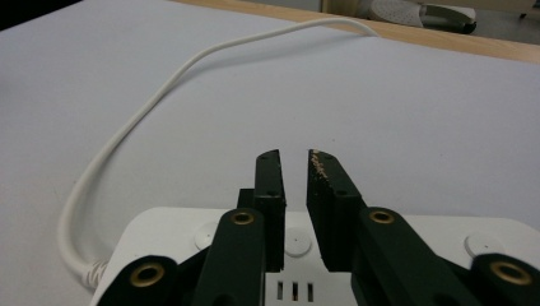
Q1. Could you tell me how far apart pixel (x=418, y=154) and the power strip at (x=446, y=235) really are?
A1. 87 mm

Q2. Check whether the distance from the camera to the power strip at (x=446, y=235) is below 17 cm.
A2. Yes

